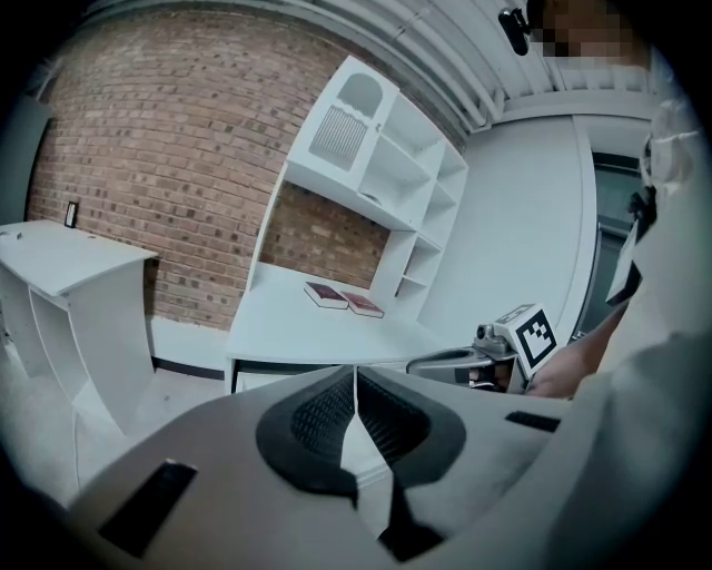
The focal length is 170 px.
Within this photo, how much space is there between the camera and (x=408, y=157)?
721mm

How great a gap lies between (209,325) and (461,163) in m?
1.934

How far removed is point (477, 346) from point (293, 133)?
1168 mm

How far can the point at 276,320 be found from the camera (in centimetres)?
48.3

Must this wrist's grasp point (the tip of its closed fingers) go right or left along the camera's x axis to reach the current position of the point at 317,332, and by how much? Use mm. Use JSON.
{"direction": "left", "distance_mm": 126}

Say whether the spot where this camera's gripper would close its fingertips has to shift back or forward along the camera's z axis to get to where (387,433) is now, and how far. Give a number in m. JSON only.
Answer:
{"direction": "back", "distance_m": 0.041}

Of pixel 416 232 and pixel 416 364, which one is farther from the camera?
pixel 416 232

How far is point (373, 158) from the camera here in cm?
82.8

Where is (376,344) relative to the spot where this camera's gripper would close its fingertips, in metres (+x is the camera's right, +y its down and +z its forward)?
(0.068, 0.163, 0.464)

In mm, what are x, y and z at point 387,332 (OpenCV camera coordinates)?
(145, 217, 725)

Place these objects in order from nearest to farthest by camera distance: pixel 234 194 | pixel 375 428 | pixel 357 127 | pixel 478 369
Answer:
pixel 375 428, pixel 478 369, pixel 357 127, pixel 234 194

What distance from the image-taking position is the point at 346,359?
1.400ft

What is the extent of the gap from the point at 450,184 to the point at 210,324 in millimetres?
1816

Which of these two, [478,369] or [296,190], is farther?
[296,190]

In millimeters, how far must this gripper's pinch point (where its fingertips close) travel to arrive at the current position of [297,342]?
361

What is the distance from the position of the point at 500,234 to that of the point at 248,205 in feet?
4.987

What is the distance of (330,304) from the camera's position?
757mm

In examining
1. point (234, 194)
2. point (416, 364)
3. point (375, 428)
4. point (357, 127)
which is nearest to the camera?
point (375, 428)

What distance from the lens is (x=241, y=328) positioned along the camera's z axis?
0.369 metres

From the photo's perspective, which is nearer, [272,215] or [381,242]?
[272,215]

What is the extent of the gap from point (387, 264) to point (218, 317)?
106.9 cm

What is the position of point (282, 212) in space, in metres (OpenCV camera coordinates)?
(-0.392, -0.385, 0.822)

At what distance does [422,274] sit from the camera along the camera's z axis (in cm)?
111.1

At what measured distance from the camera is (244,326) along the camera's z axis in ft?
1.249

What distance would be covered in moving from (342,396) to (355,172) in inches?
29.37

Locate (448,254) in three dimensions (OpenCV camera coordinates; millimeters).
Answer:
(680, -213, 1121)

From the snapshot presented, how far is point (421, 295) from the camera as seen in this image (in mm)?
1085
